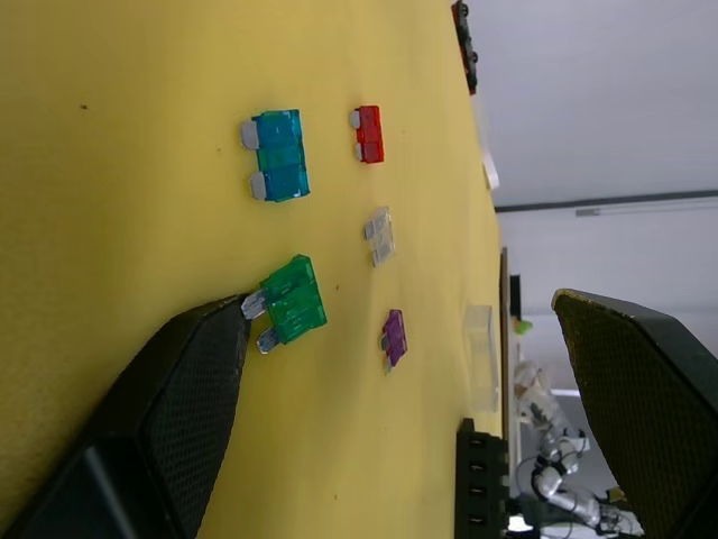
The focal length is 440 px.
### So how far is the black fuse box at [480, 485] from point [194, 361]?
Approximately 0.266 m

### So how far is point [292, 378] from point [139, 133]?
Approximately 0.062 m

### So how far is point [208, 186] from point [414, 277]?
Approximately 0.142 m

